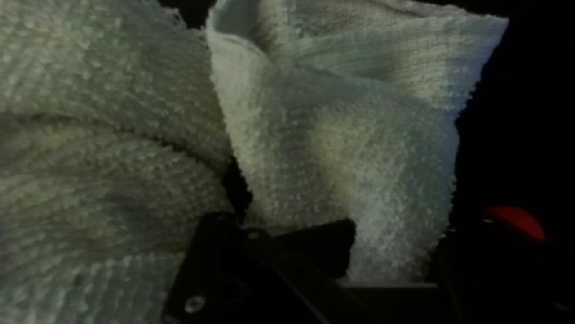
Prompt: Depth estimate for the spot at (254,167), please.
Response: Around 12.6 cm.

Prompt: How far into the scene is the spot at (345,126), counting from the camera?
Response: Around 12.3 cm.

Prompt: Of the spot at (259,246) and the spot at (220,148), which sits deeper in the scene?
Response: The spot at (220,148).

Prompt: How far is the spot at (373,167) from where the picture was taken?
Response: Around 12.0 cm.

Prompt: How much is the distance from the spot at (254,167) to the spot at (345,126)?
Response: Around 3.7 cm.

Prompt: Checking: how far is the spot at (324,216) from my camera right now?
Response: Around 13.3 cm.

